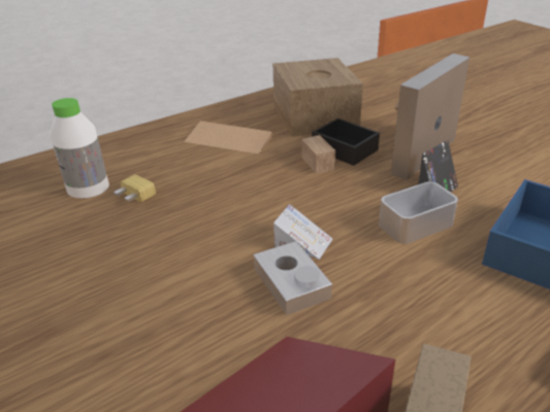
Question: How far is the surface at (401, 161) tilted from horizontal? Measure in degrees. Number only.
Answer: 90

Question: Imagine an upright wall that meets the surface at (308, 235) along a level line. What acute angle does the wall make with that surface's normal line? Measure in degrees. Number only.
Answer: 31

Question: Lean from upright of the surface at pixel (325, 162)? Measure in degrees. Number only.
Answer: 0

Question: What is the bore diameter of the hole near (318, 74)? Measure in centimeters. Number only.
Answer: 4

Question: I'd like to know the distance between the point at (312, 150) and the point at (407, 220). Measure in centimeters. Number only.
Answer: 20

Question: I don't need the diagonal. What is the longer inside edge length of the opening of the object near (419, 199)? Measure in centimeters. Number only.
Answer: 8

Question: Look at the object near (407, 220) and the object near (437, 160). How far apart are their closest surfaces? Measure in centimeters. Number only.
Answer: 1

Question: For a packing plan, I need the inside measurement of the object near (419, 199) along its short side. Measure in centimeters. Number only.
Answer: 5

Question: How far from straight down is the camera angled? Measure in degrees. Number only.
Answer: 56

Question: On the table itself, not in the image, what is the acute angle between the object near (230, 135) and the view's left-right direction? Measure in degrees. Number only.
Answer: 20

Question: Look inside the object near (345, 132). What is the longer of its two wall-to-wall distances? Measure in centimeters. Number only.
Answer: 7

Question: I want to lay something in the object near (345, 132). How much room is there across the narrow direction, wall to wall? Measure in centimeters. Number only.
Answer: 6

